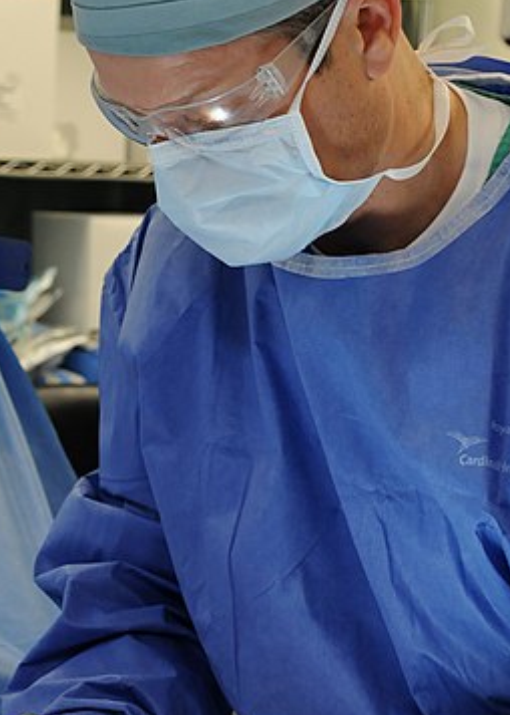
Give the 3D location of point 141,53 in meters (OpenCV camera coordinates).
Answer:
(-0.08, -0.21, 1.22)

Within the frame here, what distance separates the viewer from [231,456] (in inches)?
54.8

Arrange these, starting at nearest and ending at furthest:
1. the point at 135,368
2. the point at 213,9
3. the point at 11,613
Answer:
the point at 213,9 → the point at 135,368 → the point at 11,613

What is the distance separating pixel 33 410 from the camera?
209 centimetres

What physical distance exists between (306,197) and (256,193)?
0.12 feet

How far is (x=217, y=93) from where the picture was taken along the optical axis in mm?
1225

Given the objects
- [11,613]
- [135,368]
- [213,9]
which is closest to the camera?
[213,9]

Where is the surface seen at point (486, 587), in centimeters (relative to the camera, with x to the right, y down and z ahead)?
(17, 17, 127)

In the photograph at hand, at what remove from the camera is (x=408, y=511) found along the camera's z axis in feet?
4.26

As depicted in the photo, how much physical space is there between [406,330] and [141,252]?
30cm

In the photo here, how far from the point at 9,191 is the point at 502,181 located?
2.91m

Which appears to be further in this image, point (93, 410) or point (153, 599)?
point (93, 410)

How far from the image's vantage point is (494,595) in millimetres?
1271

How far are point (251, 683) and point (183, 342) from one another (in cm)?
29

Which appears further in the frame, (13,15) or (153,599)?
(13,15)

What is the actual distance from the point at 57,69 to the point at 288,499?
248cm

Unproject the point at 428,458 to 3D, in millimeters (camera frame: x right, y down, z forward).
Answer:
(130, 76, 1275)

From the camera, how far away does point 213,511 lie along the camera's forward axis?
139 centimetres

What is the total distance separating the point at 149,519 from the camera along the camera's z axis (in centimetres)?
149

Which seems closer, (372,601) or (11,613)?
(372,601)

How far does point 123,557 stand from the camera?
150cm

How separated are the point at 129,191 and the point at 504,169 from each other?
2.98m

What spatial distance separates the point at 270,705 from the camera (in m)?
1.36
